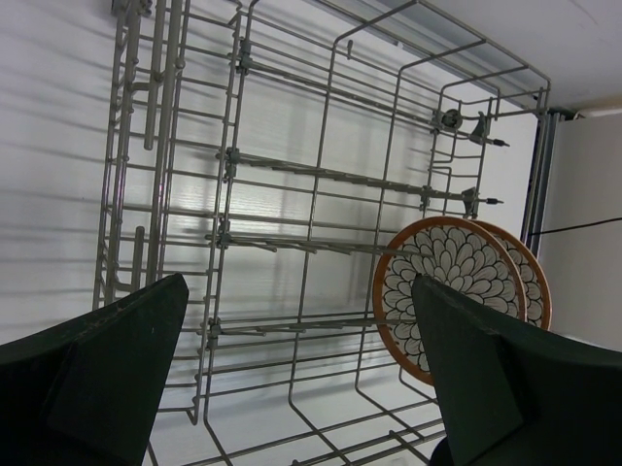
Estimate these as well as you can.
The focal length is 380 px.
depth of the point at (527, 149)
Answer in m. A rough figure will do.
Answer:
0.77 meters
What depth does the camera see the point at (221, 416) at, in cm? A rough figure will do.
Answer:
47 centimeters
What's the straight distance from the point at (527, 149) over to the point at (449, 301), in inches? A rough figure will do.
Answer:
31 inches
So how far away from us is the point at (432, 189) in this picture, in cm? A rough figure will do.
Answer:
59 centimeters
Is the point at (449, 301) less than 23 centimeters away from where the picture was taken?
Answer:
Yes
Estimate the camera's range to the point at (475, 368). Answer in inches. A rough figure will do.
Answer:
4 inches
